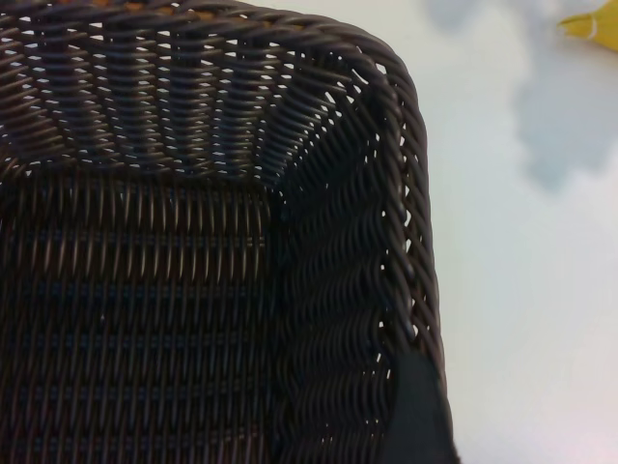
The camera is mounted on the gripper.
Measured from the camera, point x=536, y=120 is 34.8 centimetres away.
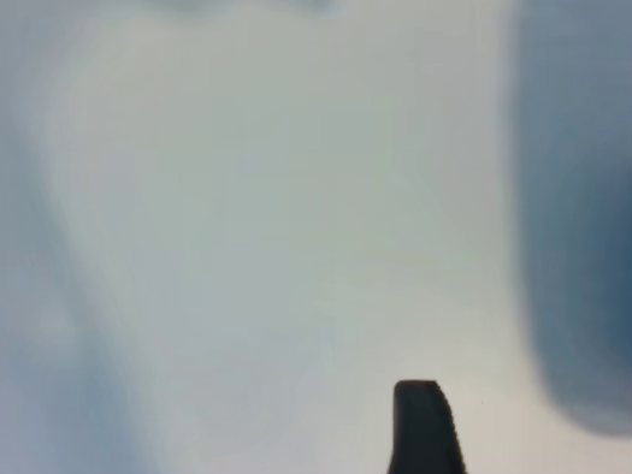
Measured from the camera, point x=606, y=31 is 24.2 centimetres away.
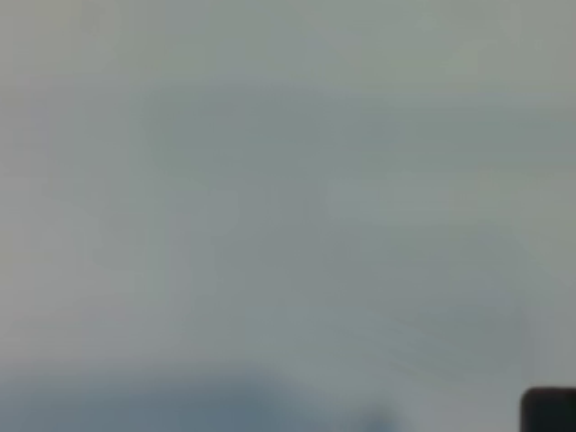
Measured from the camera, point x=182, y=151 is 32.9 centimetres away.
